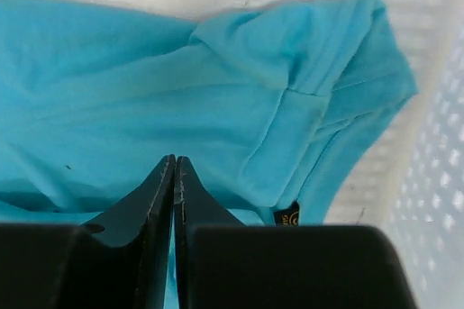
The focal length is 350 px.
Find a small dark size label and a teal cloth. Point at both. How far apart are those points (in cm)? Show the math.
Small dark size label: pixel (286, 217), depth ≈ 21.3 cm
Teal cloth: pixel (44, 104), depth ≈ 19.6 cm
Gap in the image plane ≈ 15.5 cm
Depth gap = 21.3 − 19.6 = 1.7 cm
Distance = √(gap in the image plane² + depth gap²) = √(15.5² + 1.7²) = 15.6 cm
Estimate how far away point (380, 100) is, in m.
0.18
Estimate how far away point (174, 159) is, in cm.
14.3
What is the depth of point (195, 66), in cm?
18.5
